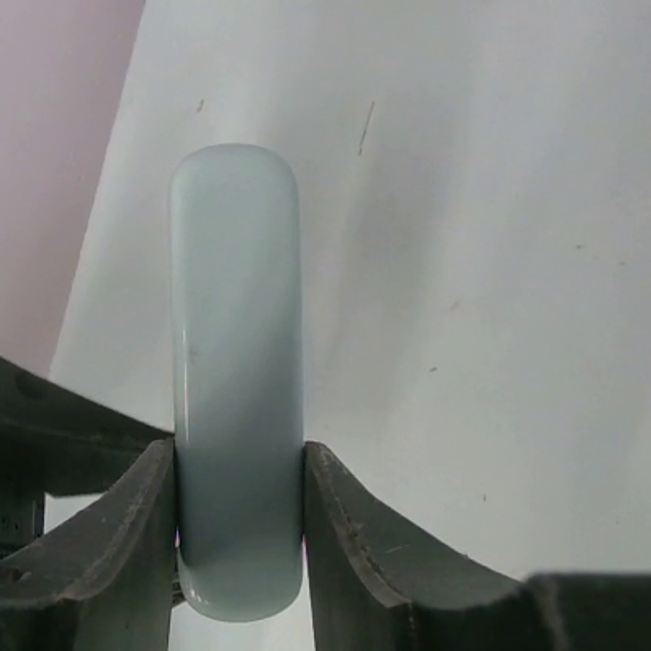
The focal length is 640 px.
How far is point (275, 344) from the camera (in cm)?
13.6
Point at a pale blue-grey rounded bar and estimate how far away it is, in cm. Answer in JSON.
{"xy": [234, 193], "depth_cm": 13.7}
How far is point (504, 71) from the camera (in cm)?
25.7
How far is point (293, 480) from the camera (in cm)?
13.6
